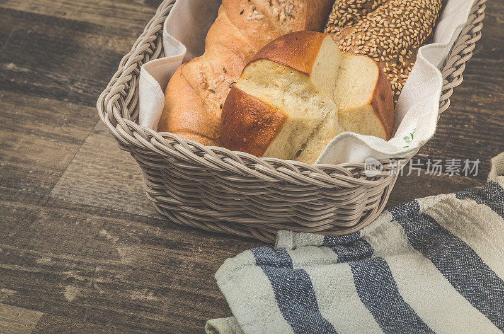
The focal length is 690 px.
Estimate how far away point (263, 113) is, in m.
0.417
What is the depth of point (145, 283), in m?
0.426
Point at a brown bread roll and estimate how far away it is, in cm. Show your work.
Position in the image: (305, 99)
Edge pixels: (223, 114), (389, 84)
Size in pixels = sqrt((389 - 223)^2 + (114 - 84)^2) = 169 px
True size ≈ 10.5 cm
Distance = focal length * true size / size in pixels = 690 * 10.5 / 169 = 42.9 cm
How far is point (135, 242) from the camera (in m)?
0.447
